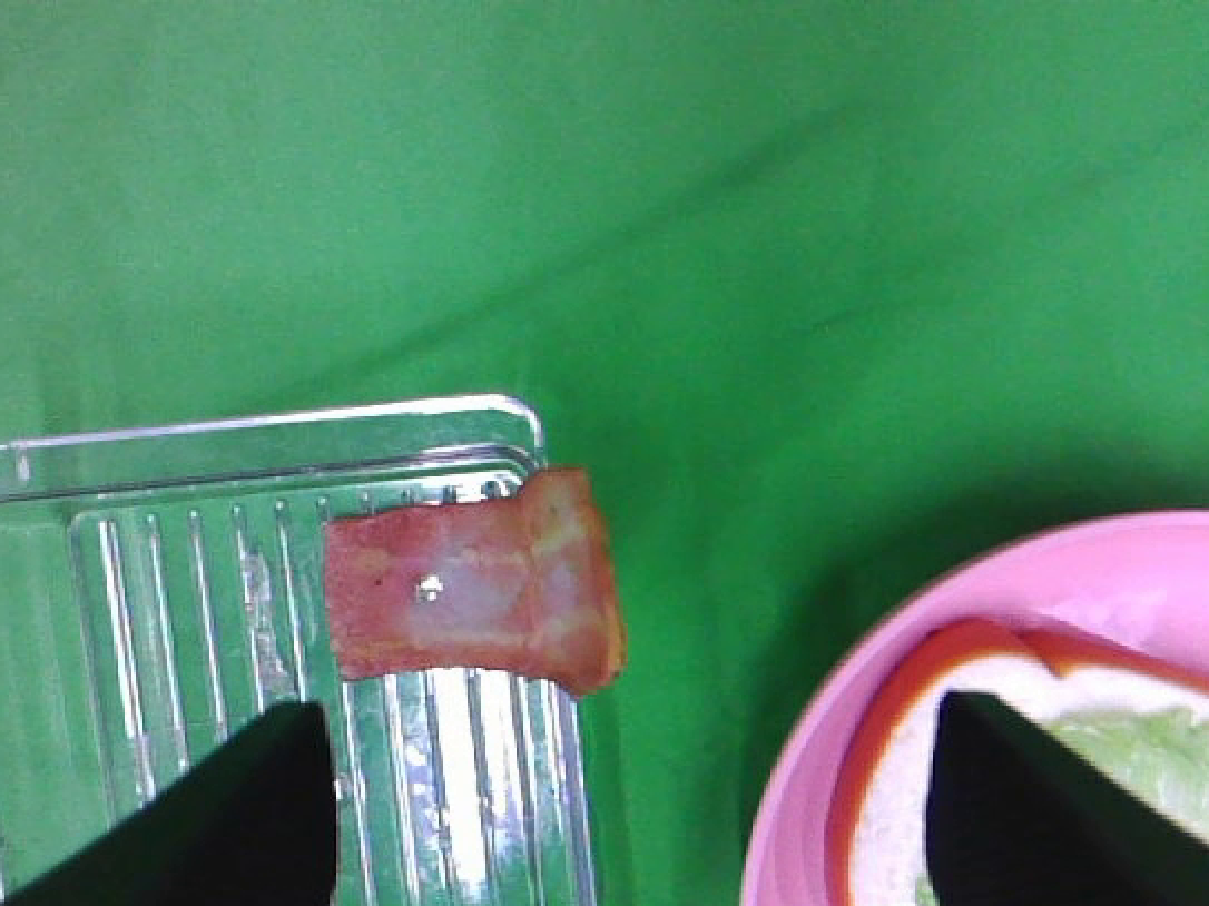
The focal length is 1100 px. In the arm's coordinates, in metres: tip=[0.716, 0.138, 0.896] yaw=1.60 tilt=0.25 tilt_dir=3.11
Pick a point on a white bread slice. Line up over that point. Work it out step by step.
White bread slice: at (1049, 673)
Spot straight below the gripper: (611, 605)
Offset right in the image ~ 0.106 m
Offset up in the image ~ -0.027 m
Image right, in the arm's axes = (cos(yaw), sin(yaw)) = (cos(1.60), sin(1.60)) = (-0.029, 1.000)
Image up, in the arm's axes = (-sin(yaw), cos(yaw)) = (-1.000, -0.029)
Move = offset right * image right + offset up * image up = 0.106 * (-0.029, 1.000) + (-0.027) * (-1.000, -0.029) = (0.024, 0.107) m
Target = tip + move = (0.716, 0.138) + (0.024, 0.107) = (0.740, 0.245) m
Distance to move = sqrt(0.024**2 + 0.107**2) = 0.110 m
Lined up before moving (within 0.02 m)? 0.110 >= 0.02, so no
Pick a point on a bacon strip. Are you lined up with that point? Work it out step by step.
Bacon strip: at (482, 584)
Spot straight below the gripper: (611, 605)
Offset right in the image ~ -0.031 m
Offset up in the image ~ -0.012 m
Image right, in the arm's axes = (cos(yaw), sin(yaw)) = (cos(1.60), sin(1.60)) = (-0.029, 1.000)
Image up, in the arm's axes = (-sin(yaw), cos(yaw)) = (-1.000, -0.029)
Move = offset right * image right + offset up * image up = -0.031 * (-0.029, 1.000) + (-0.012) * (-1.000, -0.029) = (0.013, -0.031) m
Target = tip + move = (0.716, 0.138) + (0.013, -0.031) = (0.729, 0.107) m
Distance to move = sqrt(0.013**2 + (-0.031)**2) = 0.034 m
Lined up (within 0.02 m)? 0.034 >= 0.02, so no
